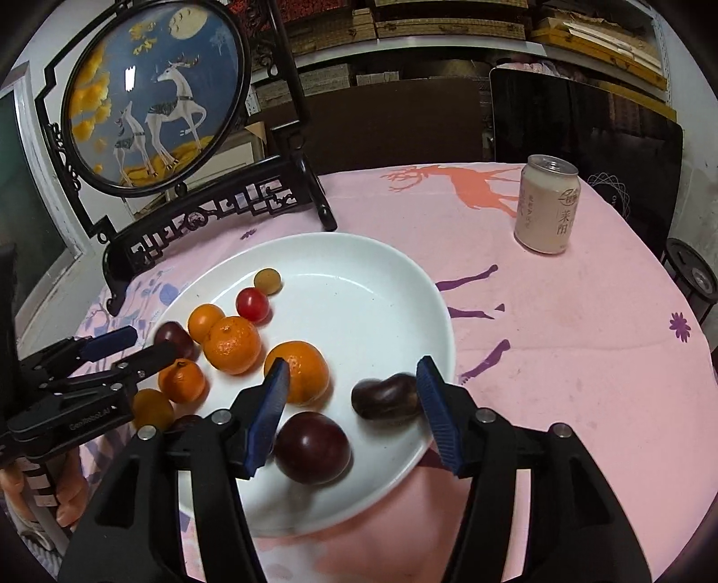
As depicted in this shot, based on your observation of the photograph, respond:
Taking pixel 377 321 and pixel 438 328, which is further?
pixel 377 321

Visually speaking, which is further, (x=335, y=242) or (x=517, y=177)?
(x=517, y=177)

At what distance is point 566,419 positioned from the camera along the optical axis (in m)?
0.123

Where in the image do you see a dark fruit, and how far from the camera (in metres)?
(385, 397), 0.130 metres

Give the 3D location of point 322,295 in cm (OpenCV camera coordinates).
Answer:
(-2.8, 0.2, 23.9)

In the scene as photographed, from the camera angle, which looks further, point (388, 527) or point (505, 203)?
point (505, 203)

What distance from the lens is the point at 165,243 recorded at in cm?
35.5

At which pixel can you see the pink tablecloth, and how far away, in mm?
[583, 323], 165 mm

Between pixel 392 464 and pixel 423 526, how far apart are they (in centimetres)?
4.7

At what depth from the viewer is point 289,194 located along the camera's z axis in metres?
0.372

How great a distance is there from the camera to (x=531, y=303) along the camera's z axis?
0.194m

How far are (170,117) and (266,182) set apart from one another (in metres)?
0.174

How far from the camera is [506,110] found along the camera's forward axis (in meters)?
0.638

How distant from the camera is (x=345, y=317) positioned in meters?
0.217

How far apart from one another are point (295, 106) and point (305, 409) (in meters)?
0.342

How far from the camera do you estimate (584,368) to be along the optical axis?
0.141 metres

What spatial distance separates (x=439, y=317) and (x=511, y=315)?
72 millimetres

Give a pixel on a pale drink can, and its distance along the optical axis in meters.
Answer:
(547, 210), 0.199 meters

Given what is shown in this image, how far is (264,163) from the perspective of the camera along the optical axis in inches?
13.00

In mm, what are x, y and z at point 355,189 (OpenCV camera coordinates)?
(0, -159, 403)
